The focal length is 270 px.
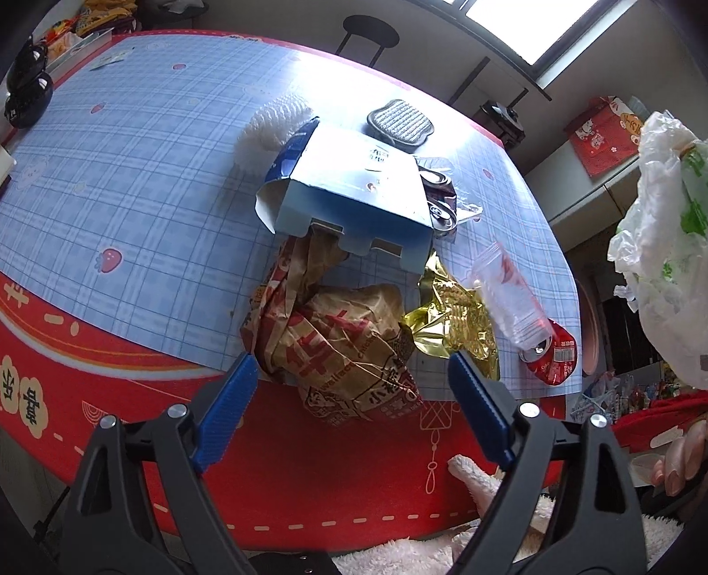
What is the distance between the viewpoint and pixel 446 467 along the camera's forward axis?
0.22 m

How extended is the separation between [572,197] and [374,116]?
1.57 m

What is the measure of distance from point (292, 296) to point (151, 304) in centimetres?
12.5

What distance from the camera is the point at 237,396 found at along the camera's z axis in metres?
0.09

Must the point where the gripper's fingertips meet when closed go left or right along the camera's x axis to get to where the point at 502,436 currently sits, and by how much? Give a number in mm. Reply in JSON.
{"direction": "right", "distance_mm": 43}

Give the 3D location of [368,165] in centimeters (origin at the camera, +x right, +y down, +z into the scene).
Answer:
(1.2, -10.3, 22.1)

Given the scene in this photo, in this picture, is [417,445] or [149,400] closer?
[149,400]

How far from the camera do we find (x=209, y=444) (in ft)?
0.20

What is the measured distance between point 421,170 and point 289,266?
0.777 ft

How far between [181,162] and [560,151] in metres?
1.99

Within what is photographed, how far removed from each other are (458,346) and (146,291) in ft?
0.84

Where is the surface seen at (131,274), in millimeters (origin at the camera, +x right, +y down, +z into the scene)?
(-188, -8, 173)

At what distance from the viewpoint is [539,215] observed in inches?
18.13

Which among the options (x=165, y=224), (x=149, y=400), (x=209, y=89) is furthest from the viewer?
(x=209, y=89)

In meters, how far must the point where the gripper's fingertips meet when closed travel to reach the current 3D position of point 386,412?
0.06

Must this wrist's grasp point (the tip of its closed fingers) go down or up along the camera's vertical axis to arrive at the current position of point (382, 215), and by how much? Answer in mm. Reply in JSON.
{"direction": "up", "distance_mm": 83}

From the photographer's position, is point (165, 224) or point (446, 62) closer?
point (165, 224)

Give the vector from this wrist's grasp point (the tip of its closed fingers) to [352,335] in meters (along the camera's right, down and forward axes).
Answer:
(-0.001, -0.004, 0.032)

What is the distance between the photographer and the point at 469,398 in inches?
3.42

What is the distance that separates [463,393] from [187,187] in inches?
10.97

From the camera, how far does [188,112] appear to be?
252 mm

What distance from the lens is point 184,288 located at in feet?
0.63

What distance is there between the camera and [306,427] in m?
0.19

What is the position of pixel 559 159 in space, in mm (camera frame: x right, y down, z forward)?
(1335, -811, 1273)

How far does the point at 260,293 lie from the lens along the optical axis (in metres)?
0.18

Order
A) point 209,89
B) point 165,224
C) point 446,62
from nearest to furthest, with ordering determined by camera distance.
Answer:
point 165,224, point 209,89, point 446,62

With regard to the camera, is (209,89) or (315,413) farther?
(209,89)
